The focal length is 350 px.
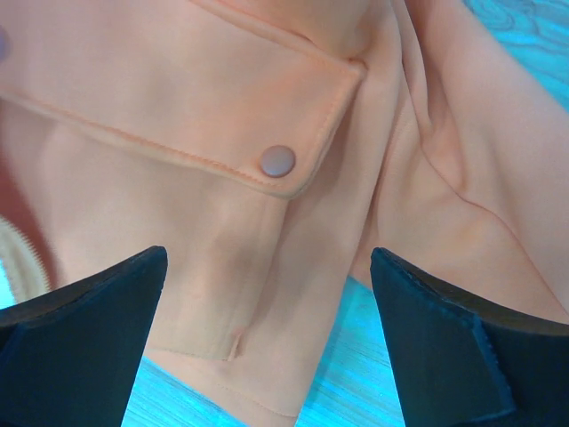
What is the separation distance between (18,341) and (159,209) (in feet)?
0.397

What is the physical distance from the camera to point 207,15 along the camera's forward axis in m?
0.170

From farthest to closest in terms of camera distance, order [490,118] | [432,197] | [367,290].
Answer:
[367,290]
[432,197]
[490,118]

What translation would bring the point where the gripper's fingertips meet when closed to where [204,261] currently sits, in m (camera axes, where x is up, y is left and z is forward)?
(-0.006, 0.033, 0.028)

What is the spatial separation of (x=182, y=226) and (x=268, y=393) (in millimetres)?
108

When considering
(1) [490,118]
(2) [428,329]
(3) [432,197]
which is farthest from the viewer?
(3) [432,197]

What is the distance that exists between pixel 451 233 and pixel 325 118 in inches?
3.66

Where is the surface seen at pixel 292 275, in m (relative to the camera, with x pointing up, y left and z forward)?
(-0.036, -0.006, 0.195)

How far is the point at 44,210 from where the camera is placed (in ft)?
0.641

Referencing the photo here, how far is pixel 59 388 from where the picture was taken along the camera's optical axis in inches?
3.12

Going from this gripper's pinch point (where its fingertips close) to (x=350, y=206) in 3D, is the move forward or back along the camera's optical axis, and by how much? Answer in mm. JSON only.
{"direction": "forward", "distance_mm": 40}

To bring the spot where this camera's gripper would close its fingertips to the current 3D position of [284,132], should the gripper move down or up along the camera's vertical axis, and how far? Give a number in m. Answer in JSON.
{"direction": "up", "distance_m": 0.058}

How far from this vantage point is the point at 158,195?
0.601ft

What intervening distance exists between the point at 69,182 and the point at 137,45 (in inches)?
3.27

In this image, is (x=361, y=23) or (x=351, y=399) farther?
(x=351, y=399)

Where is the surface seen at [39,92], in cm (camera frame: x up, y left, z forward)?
(6.3, 12.8, 18.0)

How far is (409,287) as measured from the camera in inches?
4.20

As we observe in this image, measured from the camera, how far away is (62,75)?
18.1 centimetres

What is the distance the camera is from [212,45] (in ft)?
0.559

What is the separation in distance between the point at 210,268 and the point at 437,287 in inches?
4.43

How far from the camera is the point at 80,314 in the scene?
0.087m

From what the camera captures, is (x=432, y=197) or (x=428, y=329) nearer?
(x=428, y=329)

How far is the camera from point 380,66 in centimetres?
17.0

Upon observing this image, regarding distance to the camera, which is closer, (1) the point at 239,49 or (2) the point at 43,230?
(1) the point at 239,49

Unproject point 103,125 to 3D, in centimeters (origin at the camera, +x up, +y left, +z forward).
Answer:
(4.5, 9.3, 18.0)

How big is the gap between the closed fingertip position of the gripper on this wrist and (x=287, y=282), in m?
0.052

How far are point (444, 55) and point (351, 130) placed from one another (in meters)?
0.059
